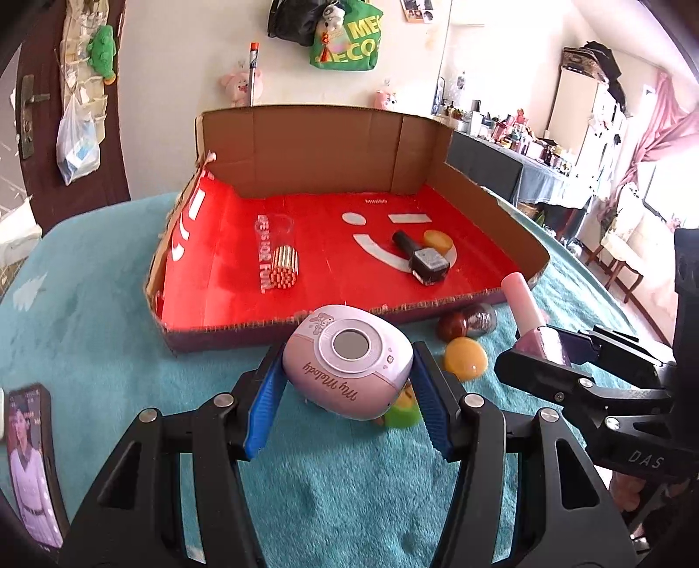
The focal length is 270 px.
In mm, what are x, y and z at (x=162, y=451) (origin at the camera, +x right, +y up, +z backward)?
(-53, -49, -51)

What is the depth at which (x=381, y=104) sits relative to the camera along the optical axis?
3.904 ft

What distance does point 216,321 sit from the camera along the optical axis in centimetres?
19.0

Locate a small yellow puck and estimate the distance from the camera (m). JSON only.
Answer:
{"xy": [438, 239], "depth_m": 0.310}

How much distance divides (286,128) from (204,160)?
0.12m

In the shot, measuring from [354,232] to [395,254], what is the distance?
60 millimetres

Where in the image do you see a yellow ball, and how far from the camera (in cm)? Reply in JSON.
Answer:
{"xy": [465, 359], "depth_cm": 18.5}

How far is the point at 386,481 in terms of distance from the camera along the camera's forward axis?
12.9 cm

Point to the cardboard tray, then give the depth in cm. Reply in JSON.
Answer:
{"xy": [480, 211], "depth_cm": 32.2}

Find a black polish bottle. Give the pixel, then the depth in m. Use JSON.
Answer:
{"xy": [422, 258], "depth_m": 0.267}

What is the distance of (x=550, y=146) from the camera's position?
1.42 meters

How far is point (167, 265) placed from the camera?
0.538 feet

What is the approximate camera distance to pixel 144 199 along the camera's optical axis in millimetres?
358

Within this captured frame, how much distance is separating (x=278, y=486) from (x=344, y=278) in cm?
18.8

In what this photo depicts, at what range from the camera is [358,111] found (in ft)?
1.06

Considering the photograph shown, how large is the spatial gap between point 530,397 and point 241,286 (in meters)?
0.28

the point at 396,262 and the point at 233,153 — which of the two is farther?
the point at 233,153

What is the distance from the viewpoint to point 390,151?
1.239ft

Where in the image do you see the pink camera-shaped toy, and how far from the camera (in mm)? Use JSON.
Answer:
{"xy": [347, 369], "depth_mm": 94}

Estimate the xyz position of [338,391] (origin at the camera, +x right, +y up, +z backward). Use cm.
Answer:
(-0.3, -4.1, -9.1)

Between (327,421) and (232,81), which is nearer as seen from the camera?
(327,421)

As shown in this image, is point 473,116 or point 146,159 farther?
point 473,116
